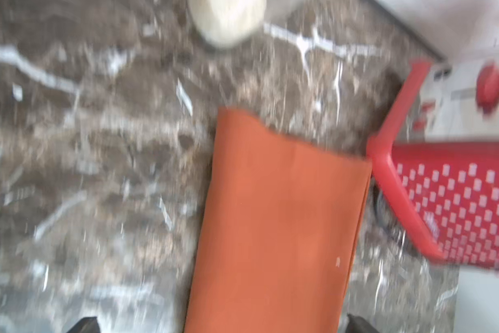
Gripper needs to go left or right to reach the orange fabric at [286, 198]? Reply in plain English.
The orange fabric at [286, 198] is positioned to the gripper's right.
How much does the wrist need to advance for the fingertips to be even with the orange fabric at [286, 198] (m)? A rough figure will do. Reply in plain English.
To be level with the orange fabric at [286, 198], the gripper must still advance 0.19 m.
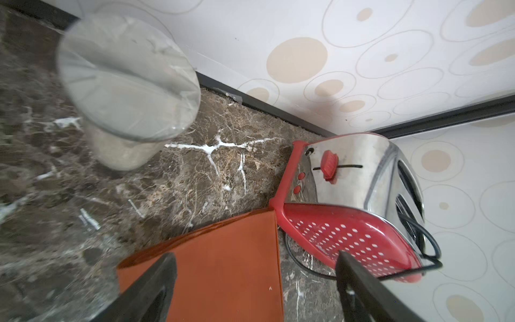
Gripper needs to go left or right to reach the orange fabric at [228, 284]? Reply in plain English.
The orange fabric at [228, 284] is positioned to the gripper's left.
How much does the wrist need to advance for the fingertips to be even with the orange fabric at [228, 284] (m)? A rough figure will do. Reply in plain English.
To be level with the orange fabric at [228, 284], the gripper must still advance 0.10 m.
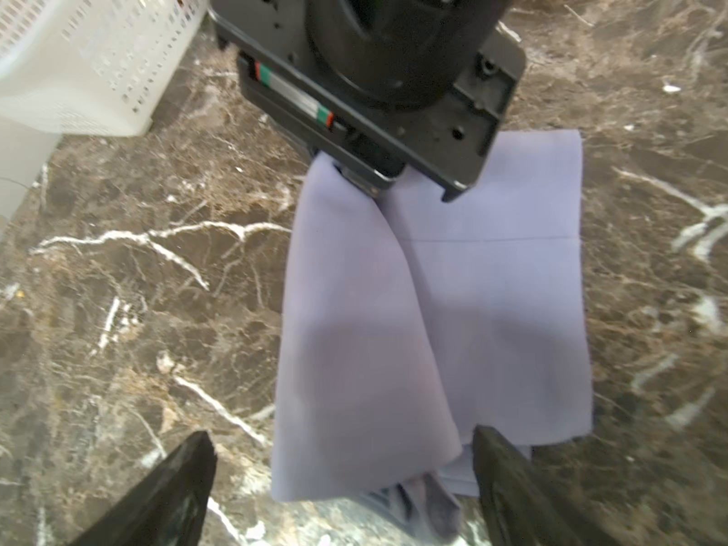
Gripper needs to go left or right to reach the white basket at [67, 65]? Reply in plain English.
The white basket at [67, 65] is positioned to the gripper's left.
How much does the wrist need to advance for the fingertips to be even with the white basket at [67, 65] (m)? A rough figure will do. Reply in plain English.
To be level with the white basket at [67, 65], the gripper must still advance 0.21 m.
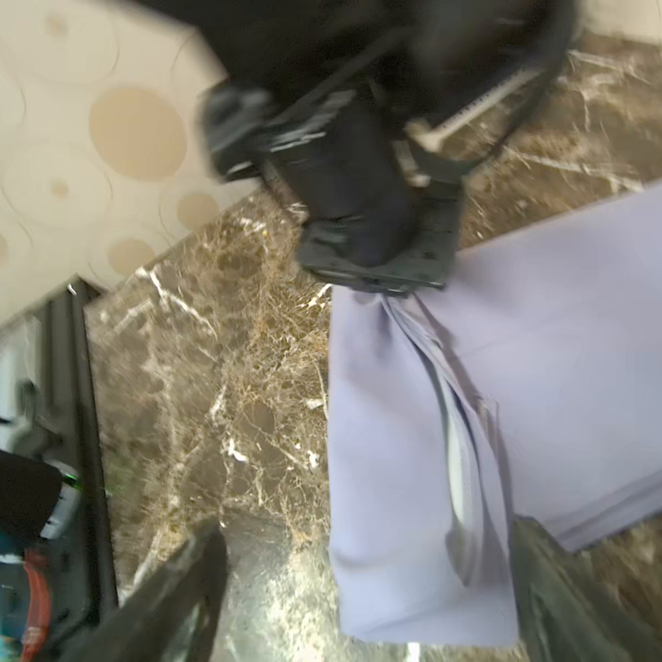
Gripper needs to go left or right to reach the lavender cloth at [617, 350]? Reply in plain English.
The lavender cloth at [617, 350] is positioned to the gripper's right.
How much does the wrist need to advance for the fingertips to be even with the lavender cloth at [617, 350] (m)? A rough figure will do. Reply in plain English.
To be level with the lavender cloth at [617, 350], the gripper must still advance 0.16 m.
